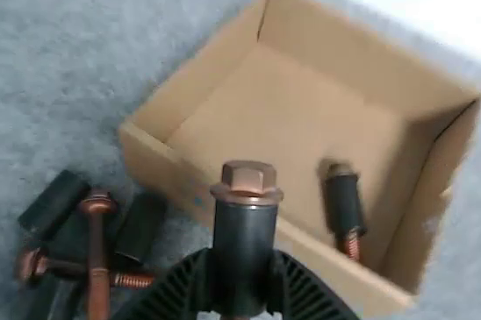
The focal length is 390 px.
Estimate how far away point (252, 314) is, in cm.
12.0
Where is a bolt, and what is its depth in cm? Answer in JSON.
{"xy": [97, 204], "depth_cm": 20.2}
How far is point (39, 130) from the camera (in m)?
0.231
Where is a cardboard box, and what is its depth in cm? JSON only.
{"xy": [292, 88], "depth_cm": 28.0}
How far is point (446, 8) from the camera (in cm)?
32.6
